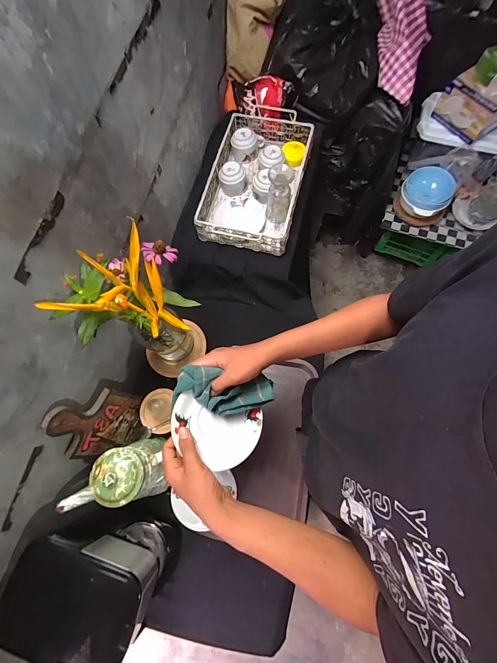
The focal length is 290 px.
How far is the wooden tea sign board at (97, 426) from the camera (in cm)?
58.4
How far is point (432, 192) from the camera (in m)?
1.002
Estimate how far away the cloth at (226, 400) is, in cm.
45.7
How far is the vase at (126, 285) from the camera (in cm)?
57.7
